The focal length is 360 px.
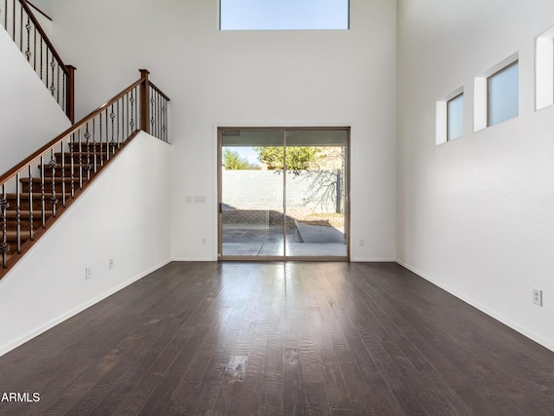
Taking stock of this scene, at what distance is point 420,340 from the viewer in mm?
2704

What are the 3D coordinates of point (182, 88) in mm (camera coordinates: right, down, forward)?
(-1623, -2062, 6190)

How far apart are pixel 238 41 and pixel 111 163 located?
3.32 meters

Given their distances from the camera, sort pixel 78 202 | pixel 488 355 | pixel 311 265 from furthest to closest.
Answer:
pixel 311 265
pixel 78 202
pixel 488 355

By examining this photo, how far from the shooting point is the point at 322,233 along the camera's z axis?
248 inches

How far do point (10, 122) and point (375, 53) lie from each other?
5435 millimetres

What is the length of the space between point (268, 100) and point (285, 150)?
897mm

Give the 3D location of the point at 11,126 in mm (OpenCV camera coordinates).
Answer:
(-3199, -985, 4362)

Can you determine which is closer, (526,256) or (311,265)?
(526,256)

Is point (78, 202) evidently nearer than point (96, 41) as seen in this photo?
Yes

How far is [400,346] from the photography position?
8.52 feet

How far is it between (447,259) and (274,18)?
486 cm

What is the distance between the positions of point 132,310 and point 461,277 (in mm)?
3441

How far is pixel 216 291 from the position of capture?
4187mm

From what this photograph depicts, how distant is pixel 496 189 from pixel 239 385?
2789 mm

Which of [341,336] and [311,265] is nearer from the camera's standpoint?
[341,336]

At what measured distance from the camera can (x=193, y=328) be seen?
2.97 metres

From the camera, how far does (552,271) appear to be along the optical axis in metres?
2.53

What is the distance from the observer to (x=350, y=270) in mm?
5460

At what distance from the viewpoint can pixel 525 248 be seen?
2.82 m

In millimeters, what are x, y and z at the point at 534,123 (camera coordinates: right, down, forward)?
(1984, -653, 2732)

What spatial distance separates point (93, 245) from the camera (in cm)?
378

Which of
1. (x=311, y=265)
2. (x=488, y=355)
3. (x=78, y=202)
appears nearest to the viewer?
(x=488, y=355)
